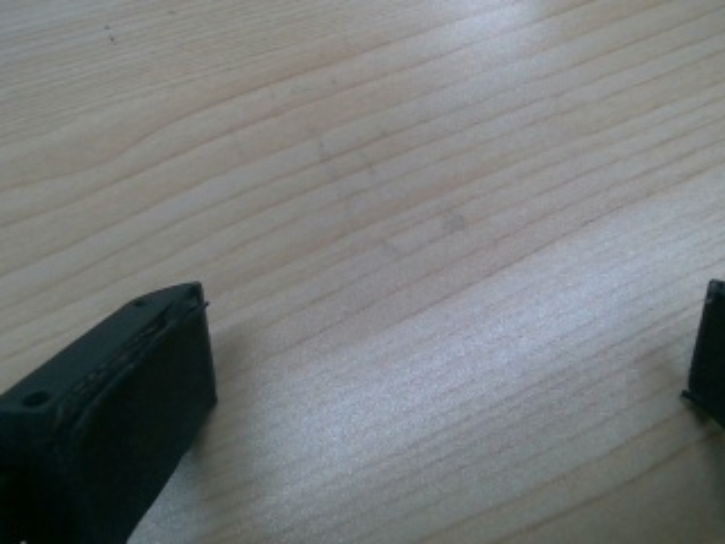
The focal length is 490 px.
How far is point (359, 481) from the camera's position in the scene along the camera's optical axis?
91 mm

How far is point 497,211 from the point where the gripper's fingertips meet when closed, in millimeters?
26

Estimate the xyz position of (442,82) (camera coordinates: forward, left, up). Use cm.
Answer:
(13.2, -2.2, 5.2)

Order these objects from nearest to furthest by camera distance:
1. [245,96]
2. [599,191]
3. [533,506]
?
[533,506]
[599,191]
[245,96]

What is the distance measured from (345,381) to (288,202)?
46 millimetres

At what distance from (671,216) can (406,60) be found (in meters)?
0.081

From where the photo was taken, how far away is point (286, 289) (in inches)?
4.30

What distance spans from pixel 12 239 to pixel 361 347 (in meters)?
0.087

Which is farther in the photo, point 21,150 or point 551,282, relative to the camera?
point 21,150

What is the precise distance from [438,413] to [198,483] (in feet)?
0.153

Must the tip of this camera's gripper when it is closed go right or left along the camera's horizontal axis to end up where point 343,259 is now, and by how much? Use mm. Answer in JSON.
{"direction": "left", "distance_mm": 22}

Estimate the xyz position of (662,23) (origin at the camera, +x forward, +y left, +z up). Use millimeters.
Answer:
(137, -88, 73)

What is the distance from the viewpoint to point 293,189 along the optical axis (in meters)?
0.121

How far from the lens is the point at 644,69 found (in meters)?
0.130

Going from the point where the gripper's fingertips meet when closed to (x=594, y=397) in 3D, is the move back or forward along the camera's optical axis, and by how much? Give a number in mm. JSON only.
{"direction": "back", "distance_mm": 19}

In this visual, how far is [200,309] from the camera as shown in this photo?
0.272 ft

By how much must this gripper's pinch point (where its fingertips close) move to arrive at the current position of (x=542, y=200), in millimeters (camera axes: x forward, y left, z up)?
(1, -25, 24)

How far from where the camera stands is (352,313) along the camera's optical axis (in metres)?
0.105

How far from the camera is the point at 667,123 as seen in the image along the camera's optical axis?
0.397ft

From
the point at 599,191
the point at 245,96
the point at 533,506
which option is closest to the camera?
the point at 533,506

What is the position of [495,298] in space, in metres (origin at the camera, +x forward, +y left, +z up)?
(0.104, -0.029, -0.006)

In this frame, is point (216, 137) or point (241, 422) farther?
point (216, 137)

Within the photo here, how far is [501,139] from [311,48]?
6.1 cm

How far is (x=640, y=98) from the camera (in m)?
0.125

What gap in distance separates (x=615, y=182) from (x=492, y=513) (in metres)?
0.080

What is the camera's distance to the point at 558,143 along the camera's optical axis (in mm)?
121

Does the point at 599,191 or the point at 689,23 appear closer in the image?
the point at 599,191
